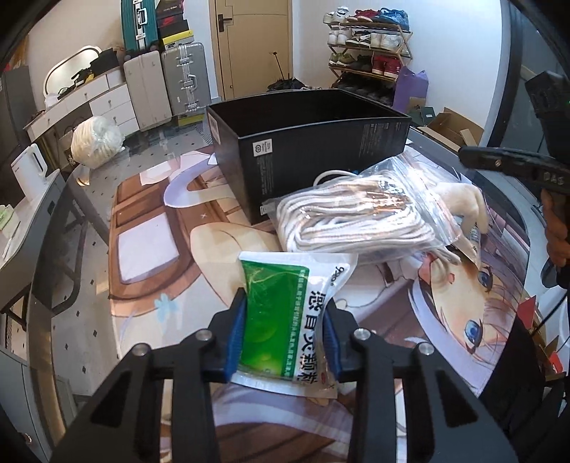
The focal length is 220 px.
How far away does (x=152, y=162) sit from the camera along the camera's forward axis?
1.174 metres

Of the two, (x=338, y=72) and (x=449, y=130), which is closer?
(x=449, y=130)

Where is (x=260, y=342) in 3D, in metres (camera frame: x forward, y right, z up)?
(0.097, -0.011, -0.051)

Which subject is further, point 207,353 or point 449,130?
point 449,130

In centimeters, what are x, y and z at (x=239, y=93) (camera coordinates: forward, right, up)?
(204.3, -49.8, 160.7)

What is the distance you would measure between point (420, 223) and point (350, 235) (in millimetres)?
48

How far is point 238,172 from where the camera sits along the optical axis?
0.149 m

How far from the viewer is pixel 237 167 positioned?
145 millimetres

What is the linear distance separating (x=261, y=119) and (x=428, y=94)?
1621mm

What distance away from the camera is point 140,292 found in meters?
0.133

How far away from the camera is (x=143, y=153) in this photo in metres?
1.300

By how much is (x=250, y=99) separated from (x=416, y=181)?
0.186m

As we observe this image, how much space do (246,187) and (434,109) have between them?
170.3cm

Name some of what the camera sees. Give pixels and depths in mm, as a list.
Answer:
- beige plush toy (463, 203): 130 mm
- printed mat (149, 245): 163 mm
- open black box (320, 150): 150 mm

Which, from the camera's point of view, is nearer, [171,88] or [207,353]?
[207,353]

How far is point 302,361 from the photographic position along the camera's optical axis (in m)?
0.094

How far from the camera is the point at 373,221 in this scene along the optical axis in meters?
0.123

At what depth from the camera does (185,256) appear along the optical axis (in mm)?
155
